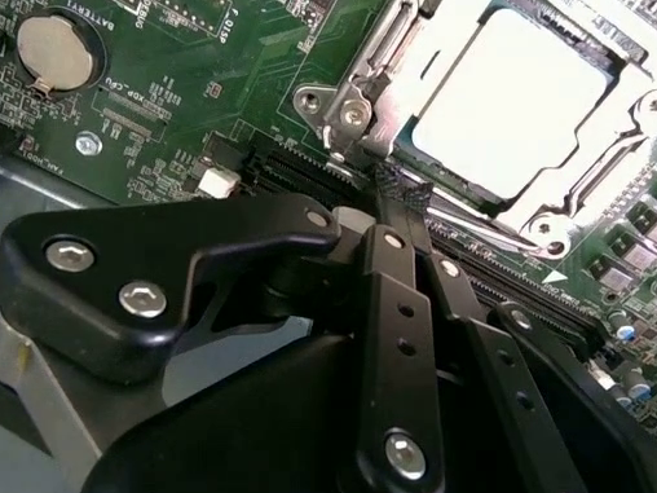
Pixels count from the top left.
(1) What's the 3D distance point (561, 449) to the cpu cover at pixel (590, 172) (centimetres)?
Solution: 10cm
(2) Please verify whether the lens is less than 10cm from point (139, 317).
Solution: yes
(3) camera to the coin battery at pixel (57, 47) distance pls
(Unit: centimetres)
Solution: 14cm
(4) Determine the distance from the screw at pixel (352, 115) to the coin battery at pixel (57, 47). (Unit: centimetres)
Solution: 8cm
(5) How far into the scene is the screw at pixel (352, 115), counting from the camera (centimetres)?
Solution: 14cm
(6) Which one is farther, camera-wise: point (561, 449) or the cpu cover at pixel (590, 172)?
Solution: the cpu cover at pixel (590, 172)
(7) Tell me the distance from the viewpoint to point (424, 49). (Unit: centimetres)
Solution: 13cm
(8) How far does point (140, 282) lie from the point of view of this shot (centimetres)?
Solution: 7cm
